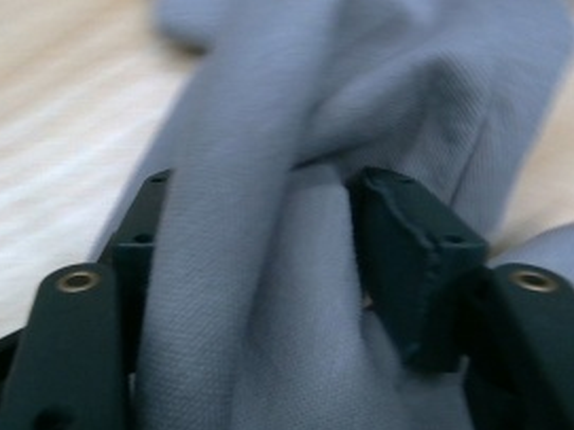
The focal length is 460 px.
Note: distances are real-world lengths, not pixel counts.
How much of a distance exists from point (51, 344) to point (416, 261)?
0.060 m

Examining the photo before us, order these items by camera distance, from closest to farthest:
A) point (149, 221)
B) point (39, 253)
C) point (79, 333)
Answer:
point (79, 333)
point (149, 221)
point (39, 253)

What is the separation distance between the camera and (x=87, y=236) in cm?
11.5

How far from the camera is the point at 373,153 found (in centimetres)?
11.0

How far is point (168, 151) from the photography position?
0.368 ft

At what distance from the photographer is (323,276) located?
94mm

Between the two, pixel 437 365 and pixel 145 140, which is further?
pixel 145 140

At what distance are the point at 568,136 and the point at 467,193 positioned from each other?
0.060m

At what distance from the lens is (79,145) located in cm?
12.4

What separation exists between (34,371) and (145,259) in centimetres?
2.7

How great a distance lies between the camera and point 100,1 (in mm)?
142

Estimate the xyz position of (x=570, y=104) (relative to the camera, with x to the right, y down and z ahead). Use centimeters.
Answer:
(8.6, -3.3, 14.7)

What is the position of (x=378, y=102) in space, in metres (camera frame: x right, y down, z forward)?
(0.020, -0.026, 0.107)

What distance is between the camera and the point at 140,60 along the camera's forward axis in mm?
135

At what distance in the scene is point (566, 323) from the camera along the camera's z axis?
66 mm

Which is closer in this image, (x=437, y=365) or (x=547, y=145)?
(x=437, y=365)

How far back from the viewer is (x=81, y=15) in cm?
14.0

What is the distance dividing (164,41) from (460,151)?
8.8cm

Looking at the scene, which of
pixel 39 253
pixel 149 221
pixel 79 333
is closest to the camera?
pixel 79 333

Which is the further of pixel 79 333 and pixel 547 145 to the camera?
pixel 547 145

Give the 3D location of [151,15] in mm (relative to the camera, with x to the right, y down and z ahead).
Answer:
(-41, -60, 136)

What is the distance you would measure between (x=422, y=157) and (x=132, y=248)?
0.068 meters

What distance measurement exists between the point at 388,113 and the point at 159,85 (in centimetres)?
6.7
